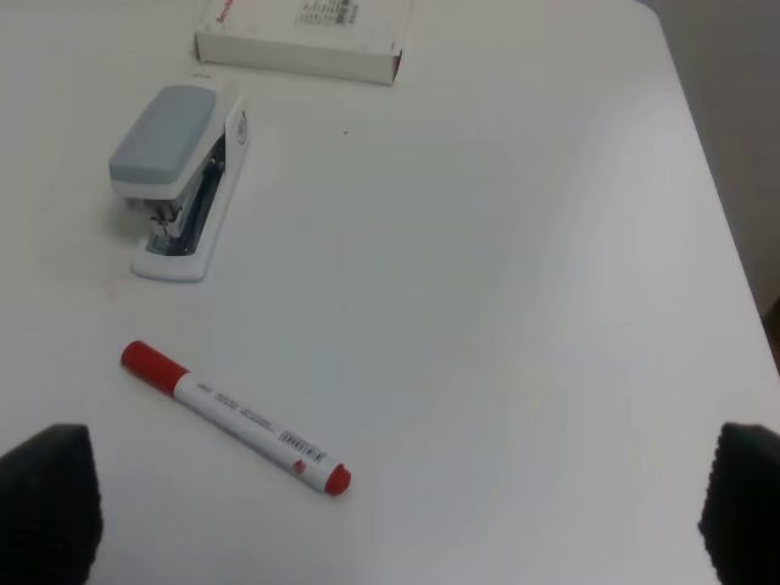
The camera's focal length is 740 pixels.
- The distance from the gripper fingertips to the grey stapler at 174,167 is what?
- About 32 cm
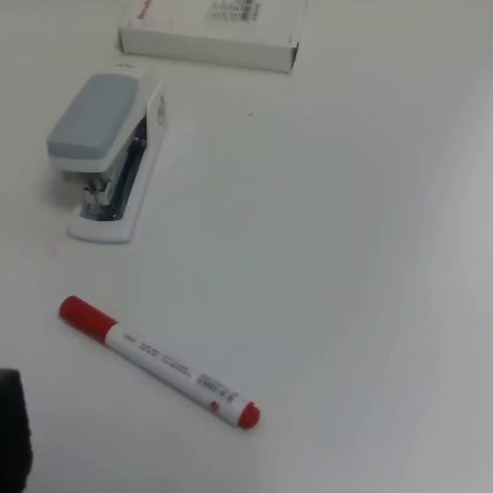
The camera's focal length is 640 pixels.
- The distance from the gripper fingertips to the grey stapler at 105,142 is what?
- About 32 cm
